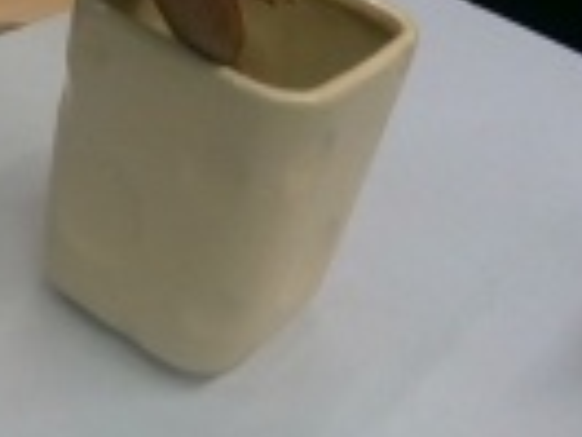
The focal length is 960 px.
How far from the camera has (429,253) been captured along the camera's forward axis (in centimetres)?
40.3

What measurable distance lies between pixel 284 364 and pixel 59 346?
0.252 feet

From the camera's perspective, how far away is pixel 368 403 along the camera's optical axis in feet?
1.070

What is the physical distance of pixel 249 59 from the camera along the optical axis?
33.4cm

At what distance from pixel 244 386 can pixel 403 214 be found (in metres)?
0.134

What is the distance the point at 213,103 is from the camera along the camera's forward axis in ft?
0.820

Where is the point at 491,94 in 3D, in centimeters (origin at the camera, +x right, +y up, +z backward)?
(10.0, 6.3, -53.1)

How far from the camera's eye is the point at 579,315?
0.399m

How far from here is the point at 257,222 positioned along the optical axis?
268mm

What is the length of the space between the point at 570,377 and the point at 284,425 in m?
0.118

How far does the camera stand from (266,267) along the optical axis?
0.283 meters

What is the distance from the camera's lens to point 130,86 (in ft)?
0.855

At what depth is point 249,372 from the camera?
32.1cm

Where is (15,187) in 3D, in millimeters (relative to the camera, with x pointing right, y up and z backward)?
(-107, 12, -364)

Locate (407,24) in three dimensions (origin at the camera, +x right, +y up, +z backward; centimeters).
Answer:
(3.2, 5.6, -29.8)

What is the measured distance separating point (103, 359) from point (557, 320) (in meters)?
0.183
